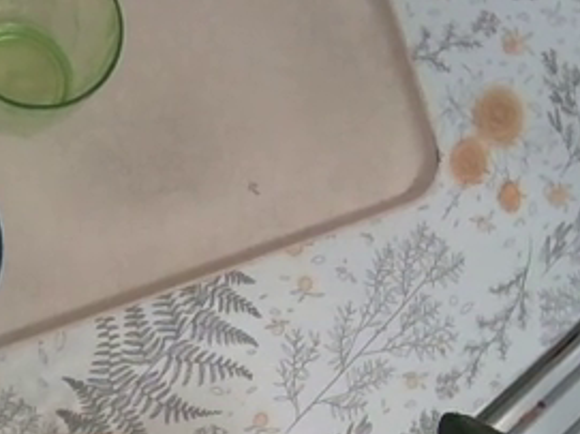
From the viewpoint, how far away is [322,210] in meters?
0.54

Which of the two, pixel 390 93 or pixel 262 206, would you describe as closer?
pixel 262 206

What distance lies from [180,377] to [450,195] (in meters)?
0.22

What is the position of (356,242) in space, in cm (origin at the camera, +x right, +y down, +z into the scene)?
(4.1, 1.7, 54.8)

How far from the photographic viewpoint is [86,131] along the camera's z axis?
1.589ft

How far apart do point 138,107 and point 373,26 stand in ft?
0.56

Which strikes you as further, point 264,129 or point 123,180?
point 264,129

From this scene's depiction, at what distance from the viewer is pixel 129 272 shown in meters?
0.48

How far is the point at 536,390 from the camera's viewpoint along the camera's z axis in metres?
0.59

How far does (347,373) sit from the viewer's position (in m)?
0.53

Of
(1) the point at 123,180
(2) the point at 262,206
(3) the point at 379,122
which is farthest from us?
(3) the point at 379,122

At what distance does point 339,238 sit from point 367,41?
130 millimetres

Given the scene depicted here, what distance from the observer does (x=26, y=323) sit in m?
0.45

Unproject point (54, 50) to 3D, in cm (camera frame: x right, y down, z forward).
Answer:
(-13.4, -9.5, 47.7)

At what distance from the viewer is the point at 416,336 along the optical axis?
1.825ft

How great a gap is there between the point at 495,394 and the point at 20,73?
0.37 meters

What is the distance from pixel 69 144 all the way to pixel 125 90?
47 mm

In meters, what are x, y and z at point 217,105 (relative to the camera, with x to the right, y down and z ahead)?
(-0.045, -0.067, 0.520)

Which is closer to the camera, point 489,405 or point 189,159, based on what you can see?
point 189,159

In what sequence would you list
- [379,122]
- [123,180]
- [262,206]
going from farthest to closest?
[379,122]
[262,206]
[123,180]

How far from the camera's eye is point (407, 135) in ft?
1.88

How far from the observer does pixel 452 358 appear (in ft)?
1.85

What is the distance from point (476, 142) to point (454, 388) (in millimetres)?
166
